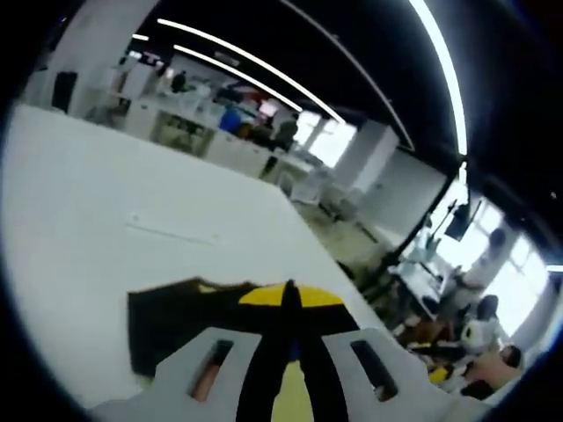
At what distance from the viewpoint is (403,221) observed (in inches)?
158.73

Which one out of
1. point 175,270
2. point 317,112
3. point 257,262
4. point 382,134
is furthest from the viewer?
point 317,112

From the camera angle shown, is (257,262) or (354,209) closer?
(257,262)

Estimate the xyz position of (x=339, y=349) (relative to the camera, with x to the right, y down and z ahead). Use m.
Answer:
(0.018, 0.050, 0.049)

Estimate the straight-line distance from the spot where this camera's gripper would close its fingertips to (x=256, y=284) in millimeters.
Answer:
330

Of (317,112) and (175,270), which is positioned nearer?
(175,270)

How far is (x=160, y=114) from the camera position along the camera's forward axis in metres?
1.659

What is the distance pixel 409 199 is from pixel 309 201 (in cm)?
316.7

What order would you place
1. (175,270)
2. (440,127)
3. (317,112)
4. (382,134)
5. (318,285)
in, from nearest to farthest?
(175,270)
(318,285)
(440,127)
(382,134)
(317,112)

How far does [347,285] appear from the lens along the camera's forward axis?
622 millimetres

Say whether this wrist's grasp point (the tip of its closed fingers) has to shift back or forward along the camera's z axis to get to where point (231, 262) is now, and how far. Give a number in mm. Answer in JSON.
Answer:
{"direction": "forward", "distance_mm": 311}

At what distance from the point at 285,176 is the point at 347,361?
2323 millimetres

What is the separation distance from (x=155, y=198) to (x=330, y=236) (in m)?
3.120

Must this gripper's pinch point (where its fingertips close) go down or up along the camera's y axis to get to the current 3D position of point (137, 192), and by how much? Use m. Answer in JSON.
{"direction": "up", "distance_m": 0.089}

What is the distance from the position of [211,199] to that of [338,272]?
548 millimetres

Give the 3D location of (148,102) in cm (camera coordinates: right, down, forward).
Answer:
(-157.0, -115.5, 138.7)

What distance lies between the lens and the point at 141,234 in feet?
1.055

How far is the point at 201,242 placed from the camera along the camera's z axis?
1.412 feet

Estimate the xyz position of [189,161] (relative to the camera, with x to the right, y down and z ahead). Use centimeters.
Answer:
(-48.2, -21.7, 79.5)

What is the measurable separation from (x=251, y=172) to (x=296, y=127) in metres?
2.764

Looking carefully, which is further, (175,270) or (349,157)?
(349,157)

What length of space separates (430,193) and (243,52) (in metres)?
5.847

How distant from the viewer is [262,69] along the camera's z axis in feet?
16.717

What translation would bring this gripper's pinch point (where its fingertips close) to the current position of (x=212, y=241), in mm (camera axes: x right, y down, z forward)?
(-201, 42, 335)

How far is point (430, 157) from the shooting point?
371.3cm

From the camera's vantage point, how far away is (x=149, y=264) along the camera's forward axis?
11.09 inches

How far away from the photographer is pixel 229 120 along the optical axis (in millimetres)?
2098
